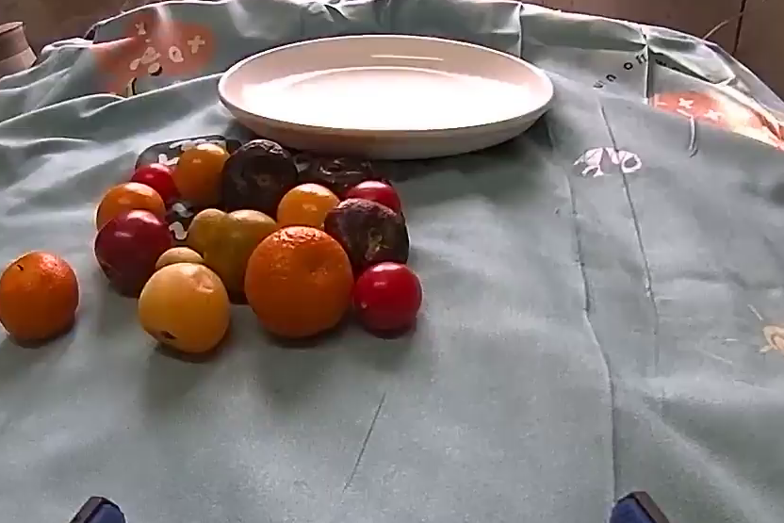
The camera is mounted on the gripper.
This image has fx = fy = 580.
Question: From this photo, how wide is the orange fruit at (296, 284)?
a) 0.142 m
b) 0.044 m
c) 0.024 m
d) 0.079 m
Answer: b

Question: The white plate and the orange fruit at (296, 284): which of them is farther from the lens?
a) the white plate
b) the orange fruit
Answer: a

